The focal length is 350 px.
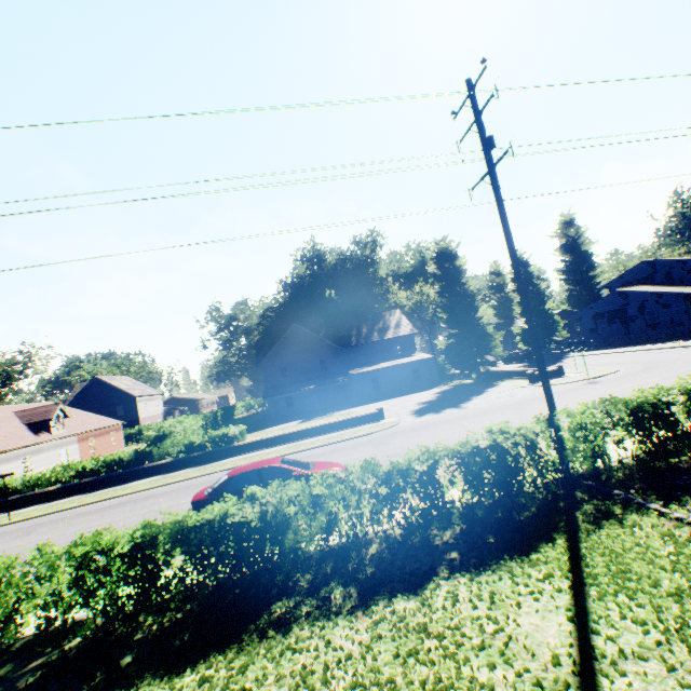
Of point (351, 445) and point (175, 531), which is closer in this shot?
point (175, 531)

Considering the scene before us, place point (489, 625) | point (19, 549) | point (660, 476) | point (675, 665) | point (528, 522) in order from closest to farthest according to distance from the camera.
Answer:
point (675, 665), point (489, 625), point (528, 522), point (660, 476), point (19, 549)

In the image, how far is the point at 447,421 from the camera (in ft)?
63.3

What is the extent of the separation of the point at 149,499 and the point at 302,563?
12896mm

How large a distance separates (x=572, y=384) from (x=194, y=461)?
81.3 ft

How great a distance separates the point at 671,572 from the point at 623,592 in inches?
34.5

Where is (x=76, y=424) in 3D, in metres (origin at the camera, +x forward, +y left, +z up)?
(39.91, 31.11, -9.17)

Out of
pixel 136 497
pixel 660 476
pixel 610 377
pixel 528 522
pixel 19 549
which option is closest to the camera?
pixel 528 522

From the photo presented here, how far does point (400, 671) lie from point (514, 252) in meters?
10.1

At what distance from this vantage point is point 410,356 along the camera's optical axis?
4291cm

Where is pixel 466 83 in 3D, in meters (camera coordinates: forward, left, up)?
(10.76, -3.78, 8.15)

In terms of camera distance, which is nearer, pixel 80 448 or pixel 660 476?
pixel 660 476

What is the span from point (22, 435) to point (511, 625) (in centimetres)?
4240

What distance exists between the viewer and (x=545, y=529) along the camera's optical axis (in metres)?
6.99

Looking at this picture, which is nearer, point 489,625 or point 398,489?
point 489,625

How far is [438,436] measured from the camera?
16.4 metres

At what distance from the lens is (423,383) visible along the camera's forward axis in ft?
133

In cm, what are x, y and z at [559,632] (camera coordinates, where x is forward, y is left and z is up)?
(461, -286, -382)

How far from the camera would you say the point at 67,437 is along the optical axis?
119 ft

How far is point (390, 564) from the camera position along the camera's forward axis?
6973 millimetres

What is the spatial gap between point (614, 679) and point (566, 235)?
265 ft

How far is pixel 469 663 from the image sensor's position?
4398 mm

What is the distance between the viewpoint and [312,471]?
10.8m
